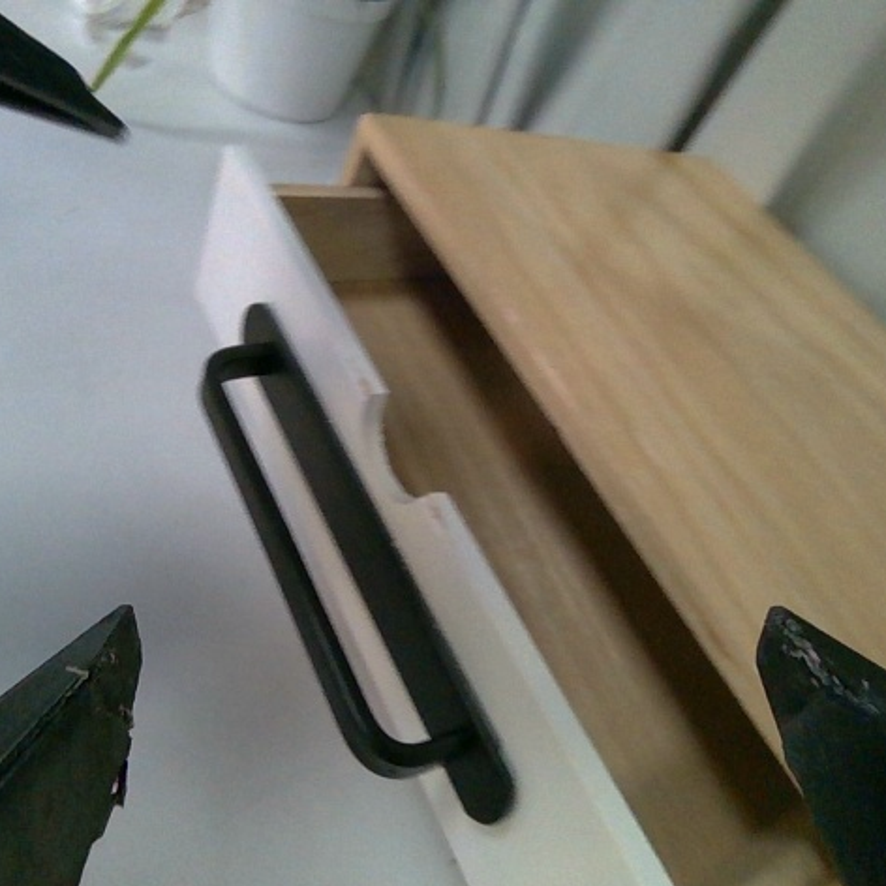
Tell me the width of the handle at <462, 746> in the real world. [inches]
That'd be about 1.5 inches.
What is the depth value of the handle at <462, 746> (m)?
0.217 meters from the camera.
